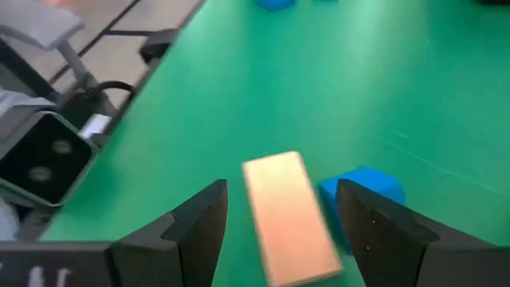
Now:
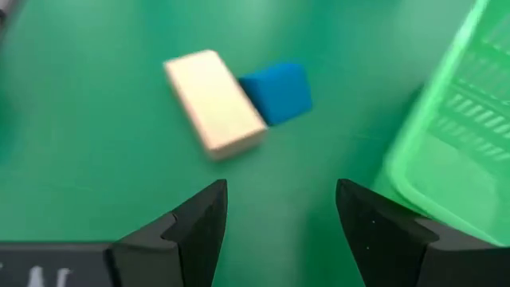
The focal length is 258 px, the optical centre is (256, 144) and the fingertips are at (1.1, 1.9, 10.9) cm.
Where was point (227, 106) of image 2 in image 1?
[300, 233]
